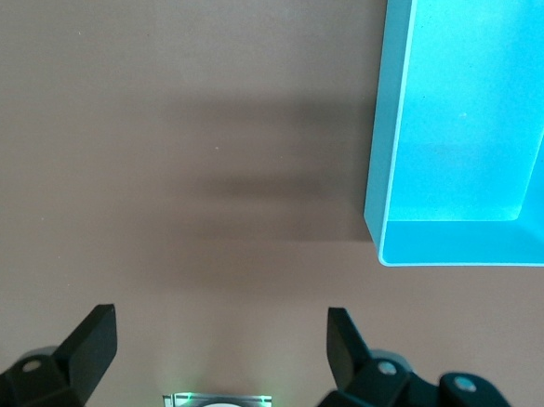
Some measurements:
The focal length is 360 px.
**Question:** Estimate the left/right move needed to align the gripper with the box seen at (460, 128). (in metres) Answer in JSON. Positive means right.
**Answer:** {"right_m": 0.291}

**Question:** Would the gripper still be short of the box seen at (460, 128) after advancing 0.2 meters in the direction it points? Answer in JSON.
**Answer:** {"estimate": true}

